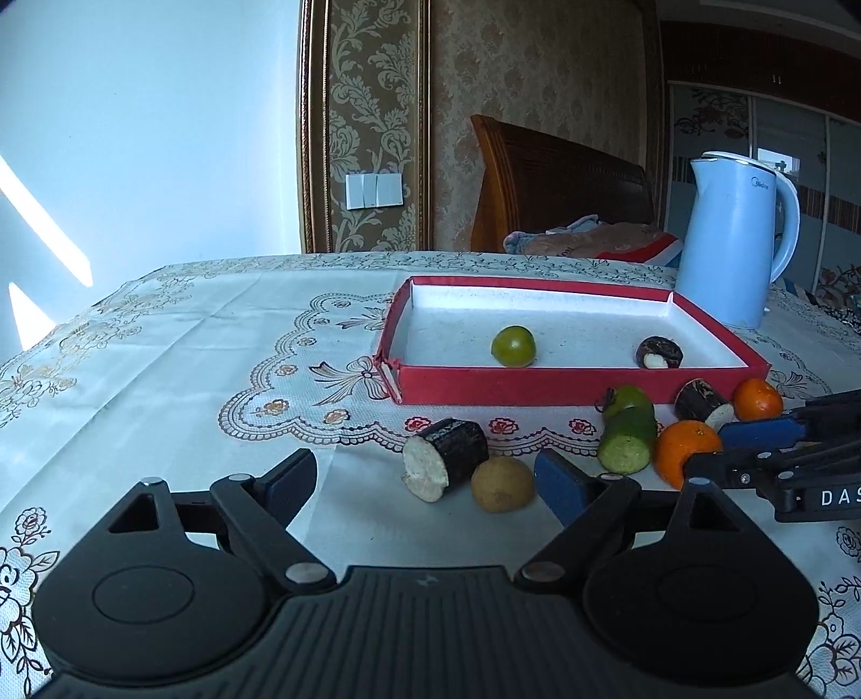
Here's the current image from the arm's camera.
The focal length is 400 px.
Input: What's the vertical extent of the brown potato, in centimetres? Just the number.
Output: 2.2
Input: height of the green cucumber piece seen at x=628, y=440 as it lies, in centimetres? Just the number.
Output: 2.8
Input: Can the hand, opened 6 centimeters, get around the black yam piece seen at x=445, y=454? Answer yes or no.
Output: Yes
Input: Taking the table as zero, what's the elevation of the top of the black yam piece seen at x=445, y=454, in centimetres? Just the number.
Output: 3.0
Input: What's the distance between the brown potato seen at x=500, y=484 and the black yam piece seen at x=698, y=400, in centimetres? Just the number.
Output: 15.7
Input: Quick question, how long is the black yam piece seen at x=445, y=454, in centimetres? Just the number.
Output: 4.7
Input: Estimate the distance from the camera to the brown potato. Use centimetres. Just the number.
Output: 17.6
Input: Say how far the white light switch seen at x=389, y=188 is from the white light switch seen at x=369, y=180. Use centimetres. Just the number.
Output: 6.8
